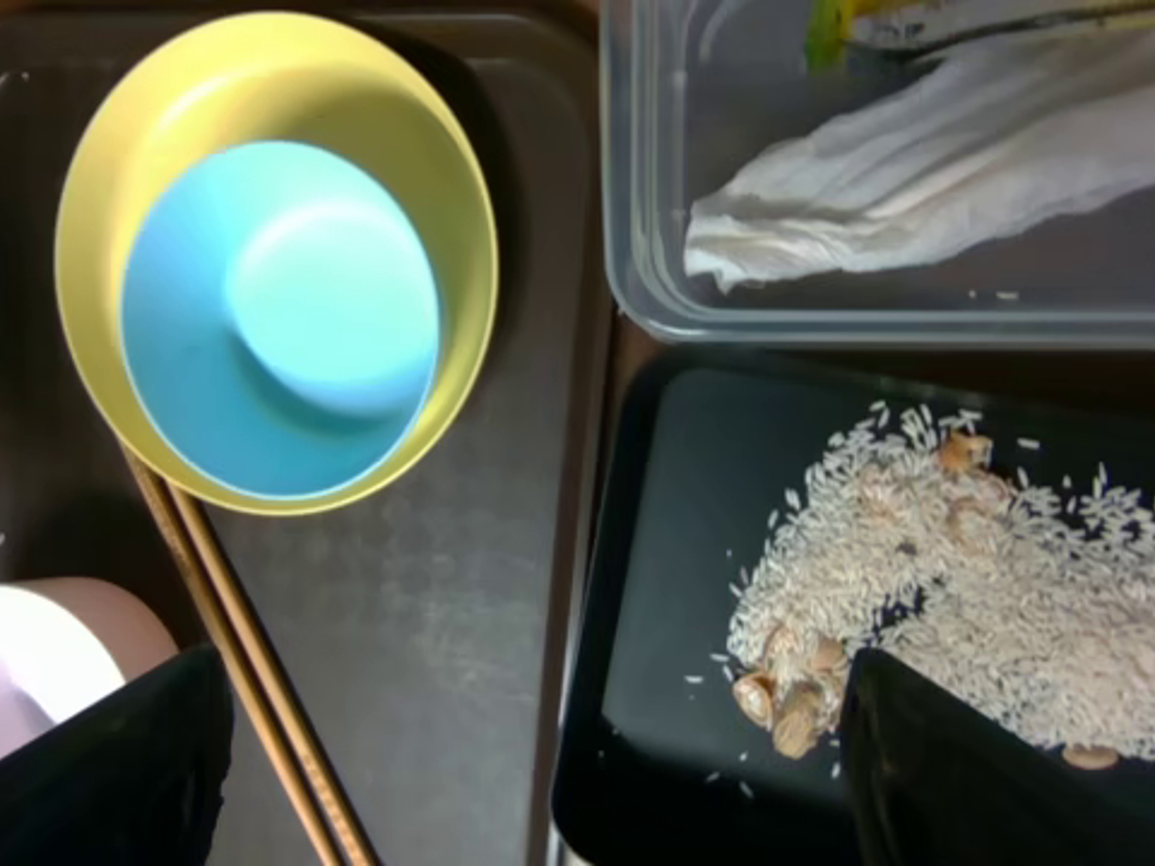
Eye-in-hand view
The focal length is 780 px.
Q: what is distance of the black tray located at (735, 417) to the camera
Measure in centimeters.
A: ~27.9 centimeters
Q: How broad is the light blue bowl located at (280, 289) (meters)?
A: ~0.115 meters
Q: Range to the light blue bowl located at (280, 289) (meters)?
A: ~0.309 meters
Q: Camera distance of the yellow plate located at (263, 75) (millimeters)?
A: ~294 millimeters
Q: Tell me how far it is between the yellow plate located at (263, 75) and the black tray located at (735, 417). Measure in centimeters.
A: ~21.8 centimeters
